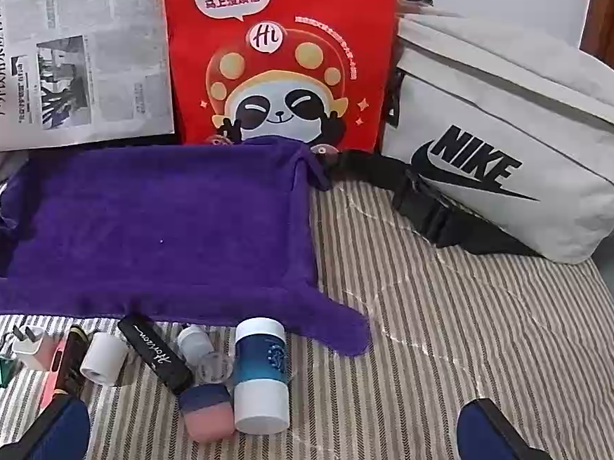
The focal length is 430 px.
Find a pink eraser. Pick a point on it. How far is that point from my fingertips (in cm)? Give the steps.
Where the fingertips would meet: at (278, 394), depth: about 12.9 cm
Pink eraser: at (204, 404), depth: about 27.5 cm
Ahead = object depth - fingertip depth = 27.5 - 12.9 = 14.6 cm
Right of the fingertips: about -4.8 cm
Down from the fingertips: about 5.0 cm
Distance = sqrt(ahead^2 + right^2 + down^2) = sqrt(14.6^2 + (-4.8)^2 + 5.0^2) = 16.2 cm
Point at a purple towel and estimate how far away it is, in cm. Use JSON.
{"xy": [165, 233], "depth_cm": 40.8}
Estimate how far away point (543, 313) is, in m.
0.344
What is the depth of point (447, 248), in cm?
40.2
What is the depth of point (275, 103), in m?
0.432
